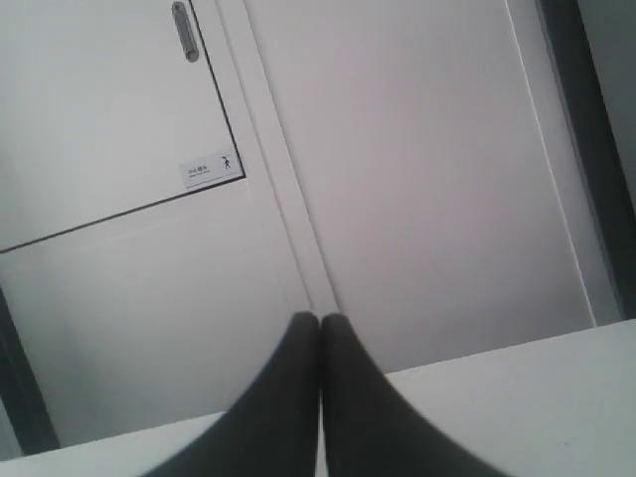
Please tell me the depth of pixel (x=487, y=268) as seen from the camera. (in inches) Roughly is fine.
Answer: 39 inches.
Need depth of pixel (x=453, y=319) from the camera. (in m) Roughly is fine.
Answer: 1.01 meters.
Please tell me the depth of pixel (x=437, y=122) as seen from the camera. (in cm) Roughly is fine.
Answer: 96 centimeters.
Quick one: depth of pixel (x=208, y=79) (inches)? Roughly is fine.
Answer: 39 inches.
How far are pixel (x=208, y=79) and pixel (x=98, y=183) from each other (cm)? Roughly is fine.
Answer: 32 centimeters.
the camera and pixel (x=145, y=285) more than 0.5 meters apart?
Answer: Yes.
